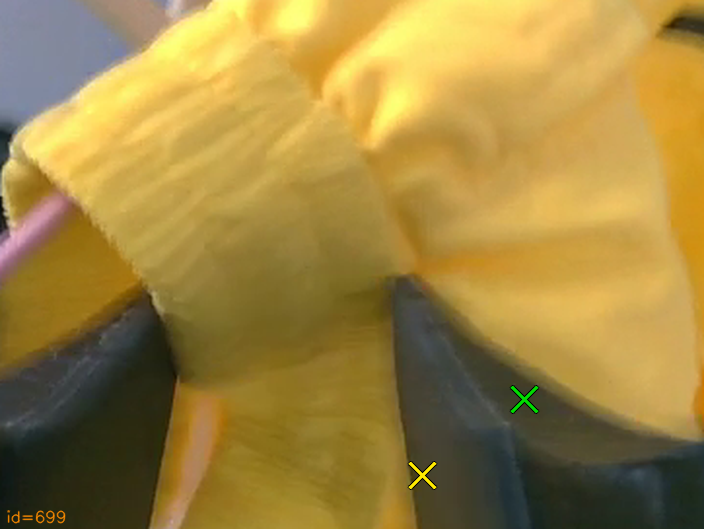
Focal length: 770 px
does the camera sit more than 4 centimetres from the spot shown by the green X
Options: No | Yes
Yes
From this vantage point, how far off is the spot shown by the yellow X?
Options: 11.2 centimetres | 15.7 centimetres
11.2 centimetres
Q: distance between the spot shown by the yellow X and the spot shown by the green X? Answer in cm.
3.1 centimetres.
